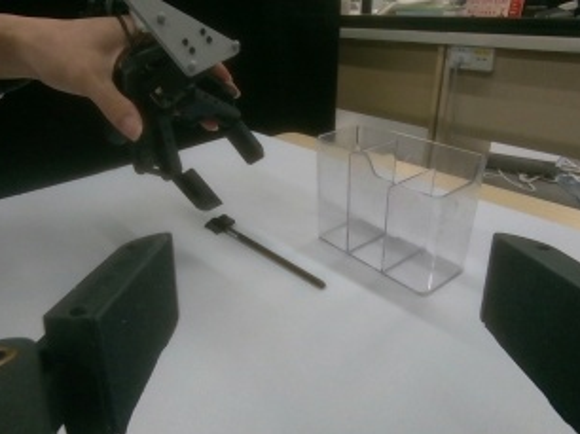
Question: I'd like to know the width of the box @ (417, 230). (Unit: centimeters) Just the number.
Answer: 13.1

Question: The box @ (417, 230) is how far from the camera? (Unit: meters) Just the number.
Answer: 0.302

